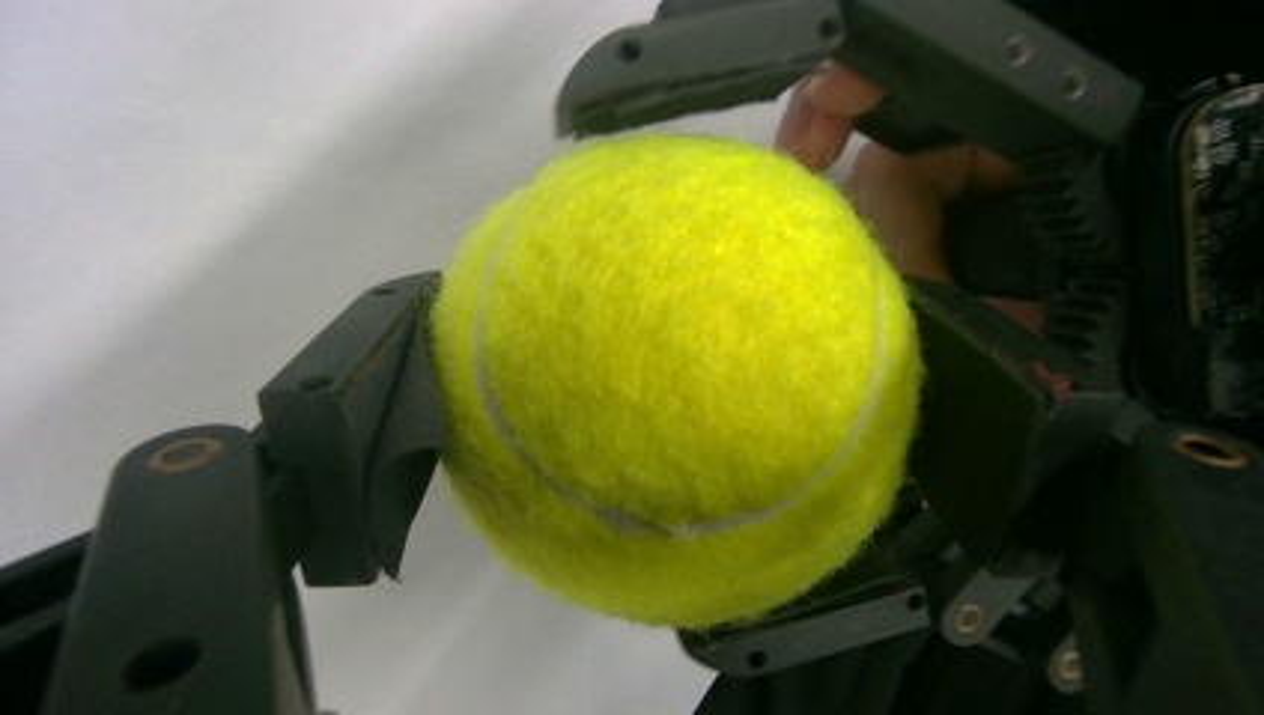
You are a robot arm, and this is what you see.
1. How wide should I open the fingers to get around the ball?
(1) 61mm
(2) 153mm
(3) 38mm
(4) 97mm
(1) 61mm
